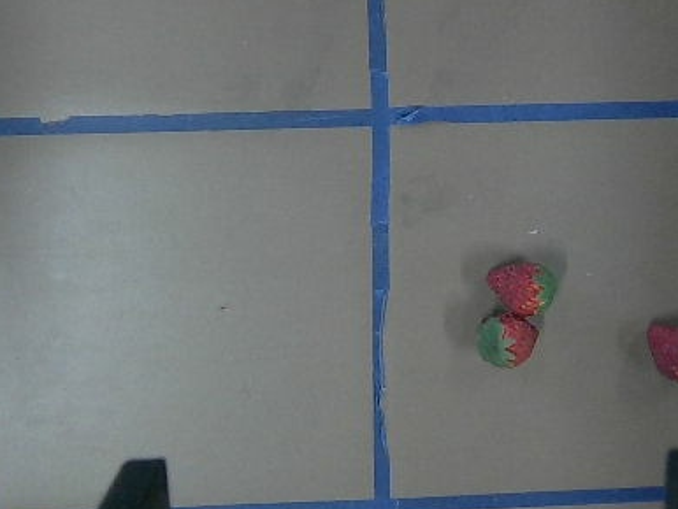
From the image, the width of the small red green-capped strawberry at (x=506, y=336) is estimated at 3.2 cm.
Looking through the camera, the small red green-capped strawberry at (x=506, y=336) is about 45.6 cm away.
